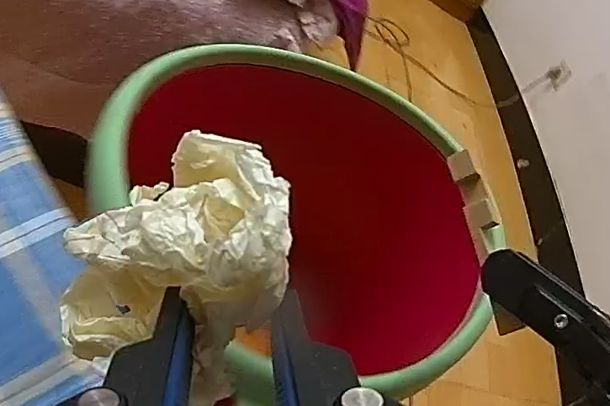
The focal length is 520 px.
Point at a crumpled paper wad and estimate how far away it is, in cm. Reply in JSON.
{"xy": [184, 237], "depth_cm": 11.0}
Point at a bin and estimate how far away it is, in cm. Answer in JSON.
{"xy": [109, 118], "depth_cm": 26.0}
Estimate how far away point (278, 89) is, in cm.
37.3
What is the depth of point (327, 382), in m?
0.083
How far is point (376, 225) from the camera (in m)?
0.400
